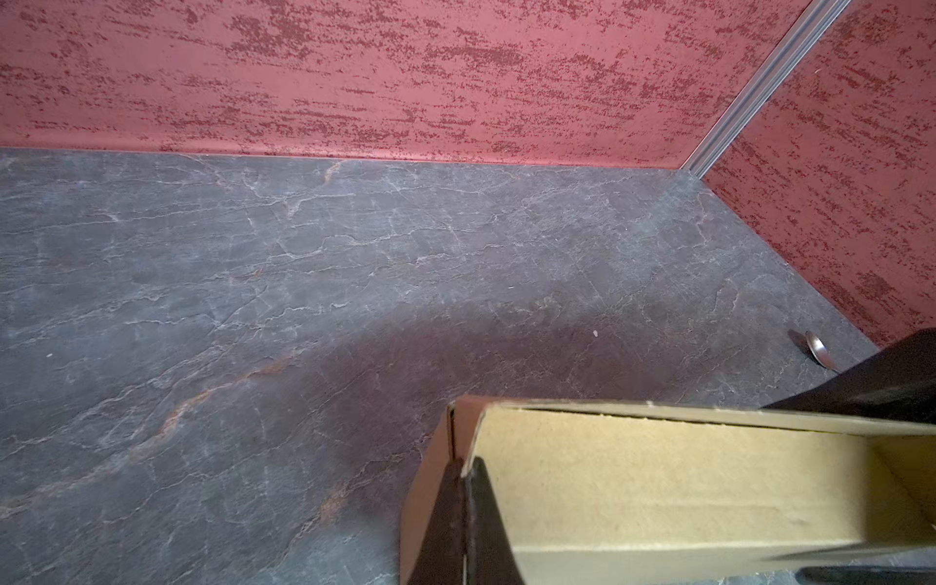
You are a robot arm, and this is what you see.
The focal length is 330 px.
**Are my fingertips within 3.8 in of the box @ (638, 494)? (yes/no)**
Yes.

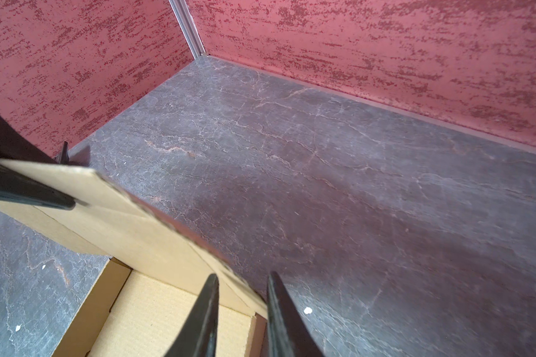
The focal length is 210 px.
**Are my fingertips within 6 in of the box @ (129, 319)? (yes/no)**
No.

